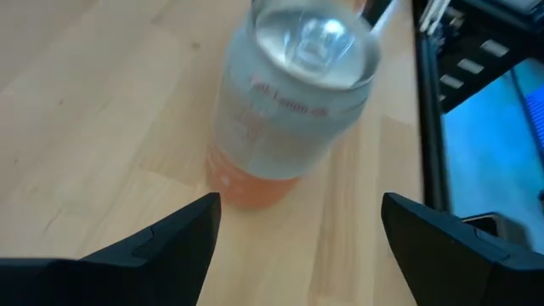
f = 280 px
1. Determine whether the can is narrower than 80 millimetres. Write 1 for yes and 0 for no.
1
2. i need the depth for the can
100 millimetres
